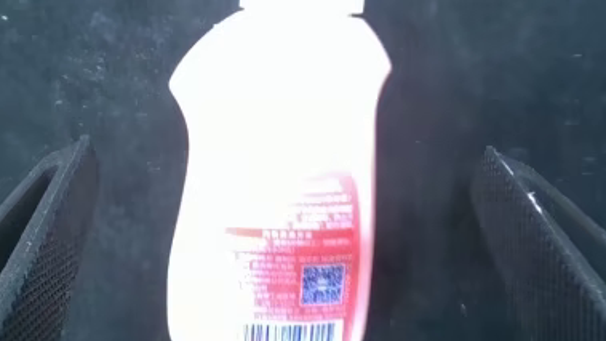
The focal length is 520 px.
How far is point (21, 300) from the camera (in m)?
0.084
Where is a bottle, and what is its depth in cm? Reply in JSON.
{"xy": [279, 77], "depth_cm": 11.4}
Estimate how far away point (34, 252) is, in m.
0.090
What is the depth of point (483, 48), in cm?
13.5
